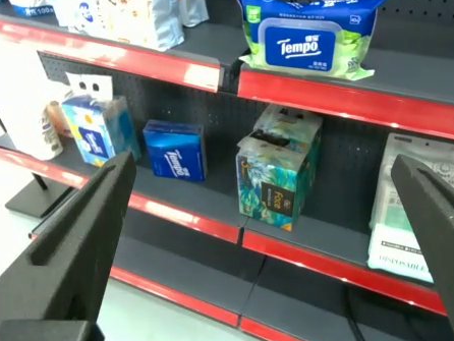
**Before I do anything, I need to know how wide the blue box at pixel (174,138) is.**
141 mm

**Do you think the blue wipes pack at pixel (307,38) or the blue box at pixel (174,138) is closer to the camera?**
The blue wipes pack

